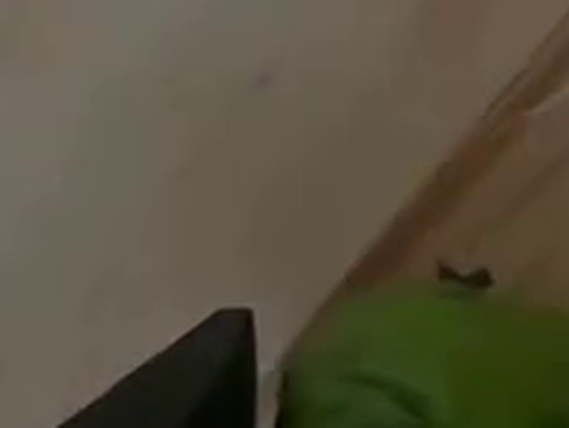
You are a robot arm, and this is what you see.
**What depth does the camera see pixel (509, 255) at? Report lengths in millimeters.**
Roughly 116 mm.

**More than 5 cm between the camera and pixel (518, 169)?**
Yes.

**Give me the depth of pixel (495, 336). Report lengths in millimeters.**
Roughly 95 mm.

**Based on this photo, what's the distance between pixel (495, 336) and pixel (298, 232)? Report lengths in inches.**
Roughly 1.3 in.

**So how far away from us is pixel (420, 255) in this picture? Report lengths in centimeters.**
Roughly 11.8 cm.

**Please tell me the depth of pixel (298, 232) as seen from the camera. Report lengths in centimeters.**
Roughly 12.1 cm.

